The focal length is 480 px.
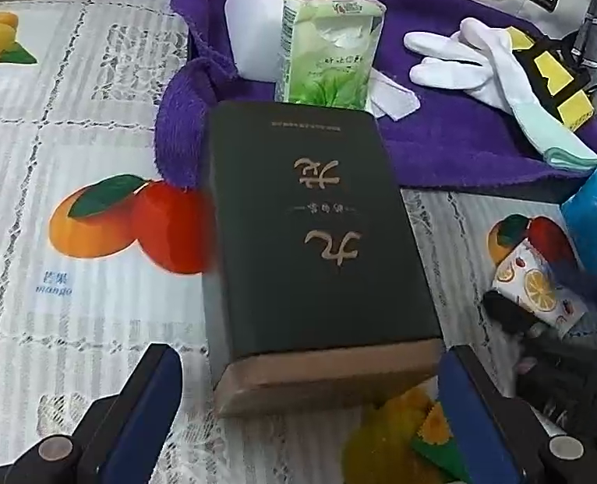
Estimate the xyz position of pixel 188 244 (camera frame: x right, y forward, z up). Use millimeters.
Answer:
(-52, 224, -1)

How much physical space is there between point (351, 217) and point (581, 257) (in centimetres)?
22.2

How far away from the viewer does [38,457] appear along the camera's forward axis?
2.77 inches

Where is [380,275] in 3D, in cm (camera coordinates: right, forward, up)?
(2.9, 17.0, -1.2)

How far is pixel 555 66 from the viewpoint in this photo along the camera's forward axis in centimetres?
35.8

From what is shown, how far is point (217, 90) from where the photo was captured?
252 millimetres

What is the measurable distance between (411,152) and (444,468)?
0.534 feet

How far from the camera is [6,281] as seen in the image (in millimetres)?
188

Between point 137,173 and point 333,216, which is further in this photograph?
point 137,173

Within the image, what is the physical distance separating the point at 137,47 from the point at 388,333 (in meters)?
0.244

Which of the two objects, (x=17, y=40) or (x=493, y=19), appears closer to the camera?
(x=17, y=40)

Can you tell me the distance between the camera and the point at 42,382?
0.173 m

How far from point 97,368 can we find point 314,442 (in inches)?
3.83

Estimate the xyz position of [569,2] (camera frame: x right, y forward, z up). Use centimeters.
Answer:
(27.4, 38.5, 24.2)

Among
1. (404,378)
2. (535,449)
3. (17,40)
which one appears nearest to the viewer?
(535,449)

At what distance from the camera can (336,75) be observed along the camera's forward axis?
0.843 feet

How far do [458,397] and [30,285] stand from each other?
0.182m

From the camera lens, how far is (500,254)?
27.9cm

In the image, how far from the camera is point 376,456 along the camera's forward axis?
19.7 cm

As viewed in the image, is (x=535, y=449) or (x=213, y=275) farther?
(x=213, y=275)

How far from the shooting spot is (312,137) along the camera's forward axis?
0.195 meters

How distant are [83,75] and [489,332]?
280mm

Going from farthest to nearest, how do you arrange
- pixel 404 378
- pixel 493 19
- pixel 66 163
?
pixel 493 19
pixel 66 163
pixel 404 378
